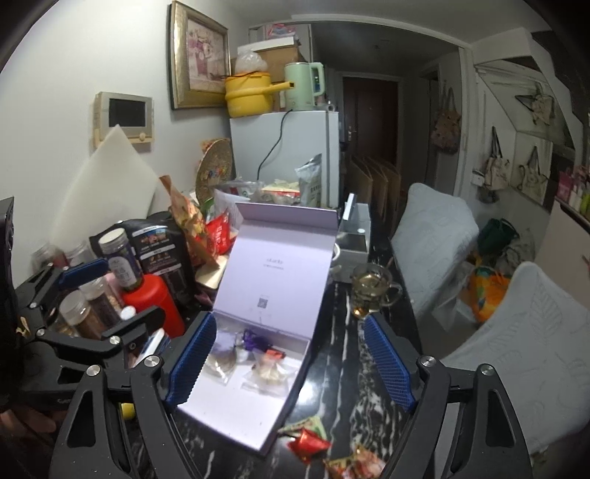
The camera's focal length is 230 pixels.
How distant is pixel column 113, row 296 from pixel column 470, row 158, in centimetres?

~215.3 centimetres.

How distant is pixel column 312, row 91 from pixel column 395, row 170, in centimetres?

~69.9 centimetres.

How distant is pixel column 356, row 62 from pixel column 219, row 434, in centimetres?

~361.6 centimetres.

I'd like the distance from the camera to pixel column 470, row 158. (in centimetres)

~126.8 centimetres.

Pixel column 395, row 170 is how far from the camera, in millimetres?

~1217 millimetres.

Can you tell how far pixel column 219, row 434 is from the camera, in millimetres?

~251 millimetres.

